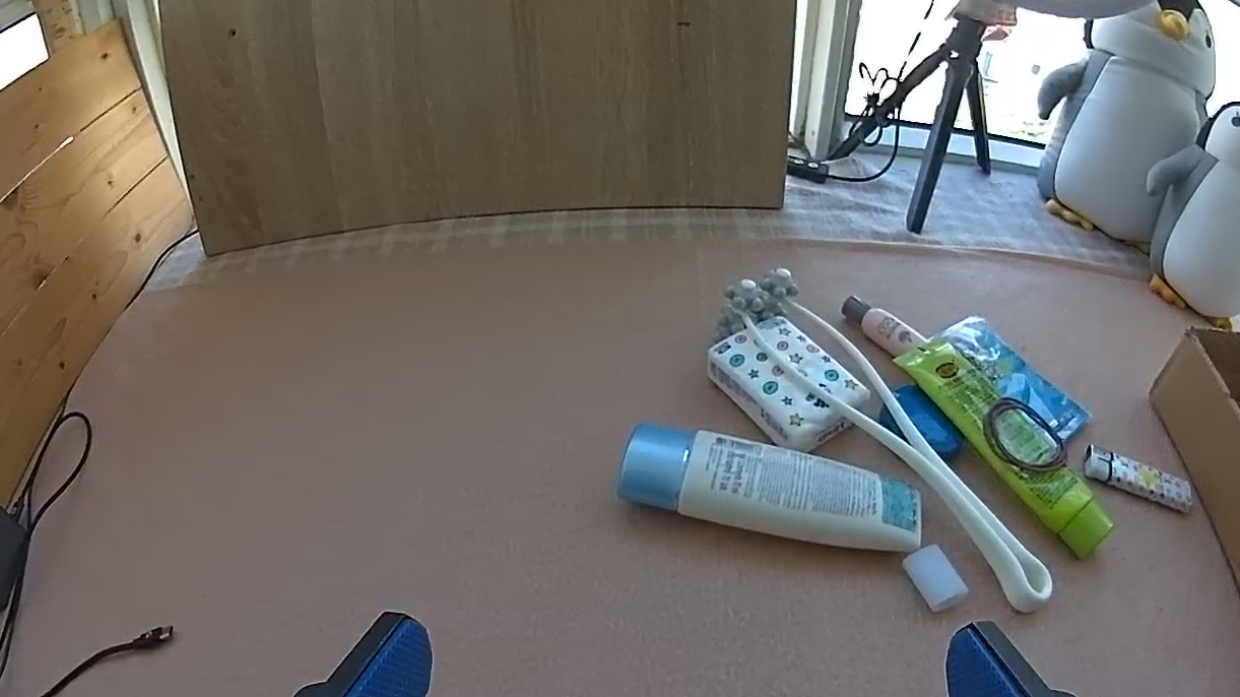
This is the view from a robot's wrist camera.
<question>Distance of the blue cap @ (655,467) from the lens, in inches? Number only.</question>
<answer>11</answer>
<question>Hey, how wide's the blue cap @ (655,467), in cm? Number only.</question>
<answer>3</answer>
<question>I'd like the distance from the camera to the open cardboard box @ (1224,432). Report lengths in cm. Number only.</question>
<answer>28</answer>
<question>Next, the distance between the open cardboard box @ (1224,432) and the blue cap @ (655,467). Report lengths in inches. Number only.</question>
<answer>14</answer>
